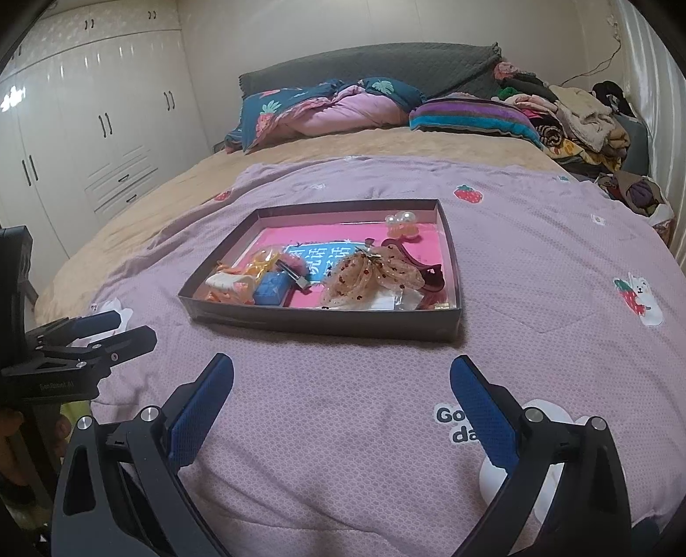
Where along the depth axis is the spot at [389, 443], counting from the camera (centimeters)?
The spot at [389, 443] sits about 16.3cm away.

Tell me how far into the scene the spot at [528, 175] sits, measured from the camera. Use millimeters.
Maybe 519mm.

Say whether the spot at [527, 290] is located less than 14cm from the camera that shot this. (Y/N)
N.

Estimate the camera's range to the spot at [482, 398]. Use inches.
I'd estimate 3.1in.

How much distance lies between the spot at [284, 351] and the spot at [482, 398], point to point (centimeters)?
About 19.7cm apart.

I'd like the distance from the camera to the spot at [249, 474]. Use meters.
0.154m, roughly.

